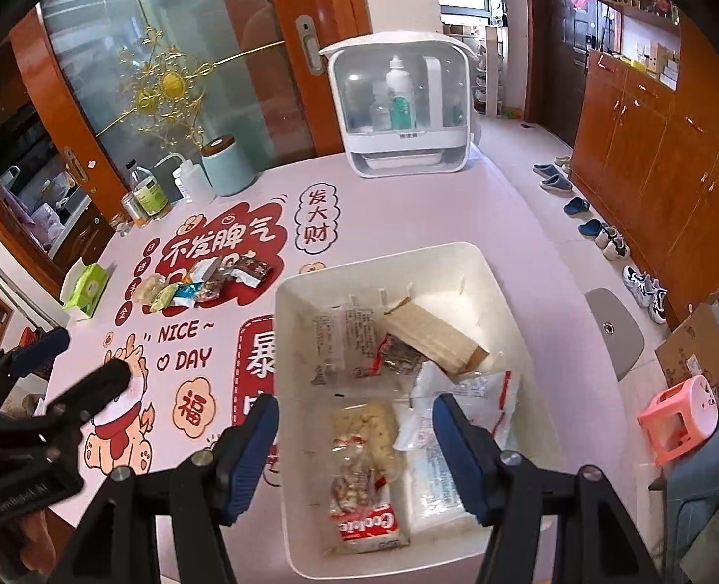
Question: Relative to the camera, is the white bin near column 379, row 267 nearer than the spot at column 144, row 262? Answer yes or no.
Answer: yes

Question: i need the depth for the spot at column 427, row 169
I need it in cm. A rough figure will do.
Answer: roughly 58cm

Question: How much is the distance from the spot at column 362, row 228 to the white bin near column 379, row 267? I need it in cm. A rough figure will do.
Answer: roughly 18cm

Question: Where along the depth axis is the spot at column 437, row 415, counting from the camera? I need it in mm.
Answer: roughly 113mm

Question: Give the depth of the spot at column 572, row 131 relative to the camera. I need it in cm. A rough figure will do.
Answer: roughly 195cm

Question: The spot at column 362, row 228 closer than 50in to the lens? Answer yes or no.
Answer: yes

